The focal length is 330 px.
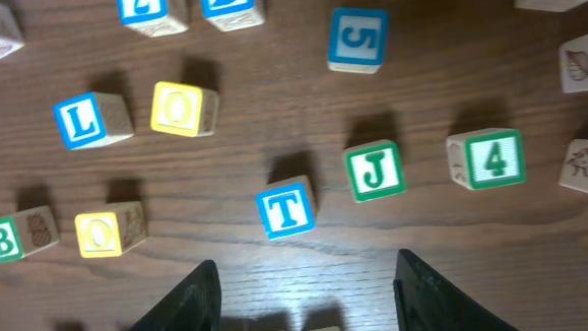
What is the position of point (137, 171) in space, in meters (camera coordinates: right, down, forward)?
(-0.114, 0.004, 0.241)

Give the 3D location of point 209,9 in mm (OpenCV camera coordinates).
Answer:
(-49, -90, 191)

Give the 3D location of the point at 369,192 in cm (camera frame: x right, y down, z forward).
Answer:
(4.4, 1.6, 19.2)

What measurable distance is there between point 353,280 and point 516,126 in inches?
5.78

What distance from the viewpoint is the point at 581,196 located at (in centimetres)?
20.5

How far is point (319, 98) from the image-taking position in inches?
8.60

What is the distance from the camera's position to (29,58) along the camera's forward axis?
0.242m

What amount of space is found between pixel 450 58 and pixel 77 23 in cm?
25.6

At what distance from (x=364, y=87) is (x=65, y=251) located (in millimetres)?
257

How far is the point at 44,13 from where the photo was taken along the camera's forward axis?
0.236 meters

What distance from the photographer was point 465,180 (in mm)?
189

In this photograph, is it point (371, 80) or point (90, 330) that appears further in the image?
point (90, 330)

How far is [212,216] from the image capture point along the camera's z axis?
0.238m

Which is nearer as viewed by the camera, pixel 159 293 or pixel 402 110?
pixel 402 110

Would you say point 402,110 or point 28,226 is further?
point 28,226

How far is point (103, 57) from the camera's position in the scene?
9.22 inches

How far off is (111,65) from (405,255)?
236 mm

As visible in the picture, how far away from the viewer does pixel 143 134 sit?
0.237 metres

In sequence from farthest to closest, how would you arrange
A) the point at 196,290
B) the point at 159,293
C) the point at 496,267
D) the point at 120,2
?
the point at 159,293 → the point at 496,267 → the point at 120,2 → the point at 196,290

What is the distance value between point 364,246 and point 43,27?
0.908ft

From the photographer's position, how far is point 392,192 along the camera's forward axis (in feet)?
0.622

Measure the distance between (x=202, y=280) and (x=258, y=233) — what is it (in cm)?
15.5

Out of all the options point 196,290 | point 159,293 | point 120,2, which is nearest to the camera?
point 196,290
